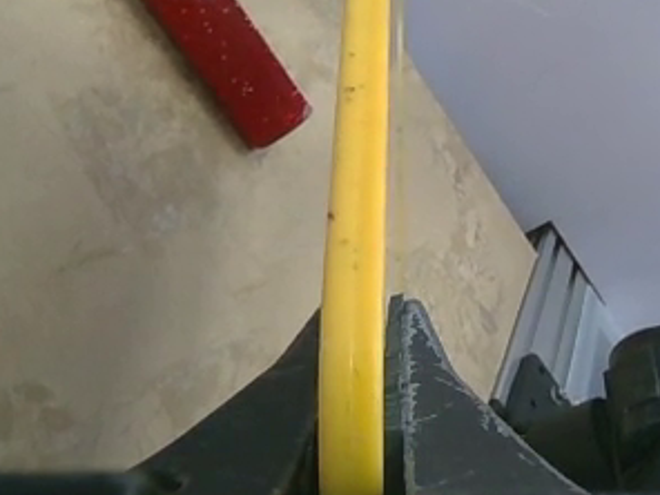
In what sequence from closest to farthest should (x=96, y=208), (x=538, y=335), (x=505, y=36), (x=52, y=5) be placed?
(x=96, y=208)
(x=52, y=5)
(x=538, y=335)
(x=505, y=36)

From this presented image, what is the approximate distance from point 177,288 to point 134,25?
148mm

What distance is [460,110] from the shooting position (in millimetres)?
770

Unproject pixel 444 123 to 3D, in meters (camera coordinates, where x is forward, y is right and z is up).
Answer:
(0.726, 0.097, 0.105)

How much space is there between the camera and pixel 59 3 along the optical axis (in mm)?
421

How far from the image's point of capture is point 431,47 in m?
0.752

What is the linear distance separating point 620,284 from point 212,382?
20.59 inches

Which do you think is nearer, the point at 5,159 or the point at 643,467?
the point at 5,159

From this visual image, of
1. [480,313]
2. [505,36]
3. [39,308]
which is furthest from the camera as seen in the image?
[505,36]

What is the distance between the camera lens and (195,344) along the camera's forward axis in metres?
0.398

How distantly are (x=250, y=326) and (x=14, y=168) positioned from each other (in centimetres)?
13.3

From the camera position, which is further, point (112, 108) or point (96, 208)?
point (112, 108)

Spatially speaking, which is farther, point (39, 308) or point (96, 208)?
point (96, 208)

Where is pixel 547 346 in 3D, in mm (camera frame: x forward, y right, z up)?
(675, 170, -78)

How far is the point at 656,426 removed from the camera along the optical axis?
1.526ft

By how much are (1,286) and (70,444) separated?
6.3 centimetres

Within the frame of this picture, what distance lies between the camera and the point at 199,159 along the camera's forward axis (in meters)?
0.454

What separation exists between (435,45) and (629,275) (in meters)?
0.282

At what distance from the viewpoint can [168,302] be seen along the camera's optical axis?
397 millimetres

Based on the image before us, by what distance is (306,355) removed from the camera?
11.5 cm

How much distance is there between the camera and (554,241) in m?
0.783

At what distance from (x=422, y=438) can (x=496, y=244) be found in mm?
629

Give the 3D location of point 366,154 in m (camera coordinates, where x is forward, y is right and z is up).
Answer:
(0.094, 0.004, 0.010)
